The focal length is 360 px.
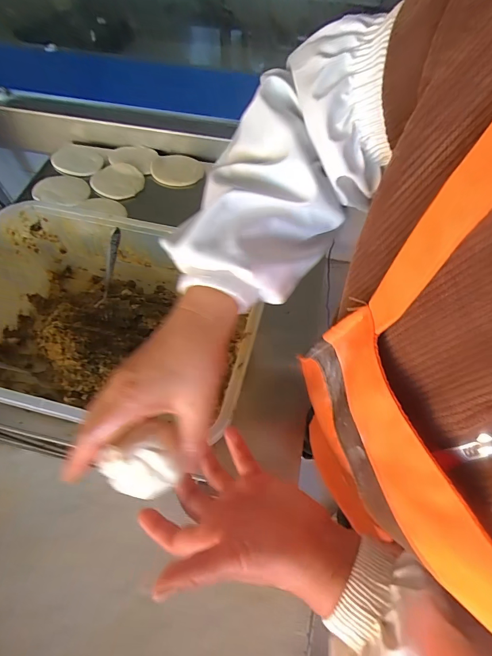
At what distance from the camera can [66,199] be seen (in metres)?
0.695

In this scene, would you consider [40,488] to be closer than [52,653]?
No

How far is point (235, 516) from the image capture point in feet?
0.842

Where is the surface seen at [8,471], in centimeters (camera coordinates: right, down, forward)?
(-27.6, 16.7, 42.1)

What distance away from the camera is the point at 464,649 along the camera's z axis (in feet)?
0.618

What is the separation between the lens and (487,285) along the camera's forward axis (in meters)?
0.170

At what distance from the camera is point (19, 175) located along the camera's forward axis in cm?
161.1

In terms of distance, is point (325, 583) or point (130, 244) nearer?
point (325, 583)

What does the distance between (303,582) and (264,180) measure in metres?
0.264

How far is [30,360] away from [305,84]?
0.499 m

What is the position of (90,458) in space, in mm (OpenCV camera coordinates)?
(-106, 89, 246)

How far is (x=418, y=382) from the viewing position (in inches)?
8.05

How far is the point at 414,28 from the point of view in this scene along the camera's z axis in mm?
186

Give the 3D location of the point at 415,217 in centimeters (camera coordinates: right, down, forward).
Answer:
(9.8, -6.4, 21.0)

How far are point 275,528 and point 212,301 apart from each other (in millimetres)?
155

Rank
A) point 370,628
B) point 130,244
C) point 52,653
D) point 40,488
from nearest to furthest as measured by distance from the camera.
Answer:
point 370,628 → point 52,653 → point 40,488 → point 130,244

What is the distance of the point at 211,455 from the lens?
1.018ft

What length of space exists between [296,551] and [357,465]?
68 mm

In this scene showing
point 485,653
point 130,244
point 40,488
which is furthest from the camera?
point 130,244

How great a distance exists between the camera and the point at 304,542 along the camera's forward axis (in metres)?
0.234

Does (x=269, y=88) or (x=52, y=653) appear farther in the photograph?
(x=52, y=653)

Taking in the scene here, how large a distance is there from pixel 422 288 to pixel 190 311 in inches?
5.56

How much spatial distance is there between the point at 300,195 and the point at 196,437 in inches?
7.12
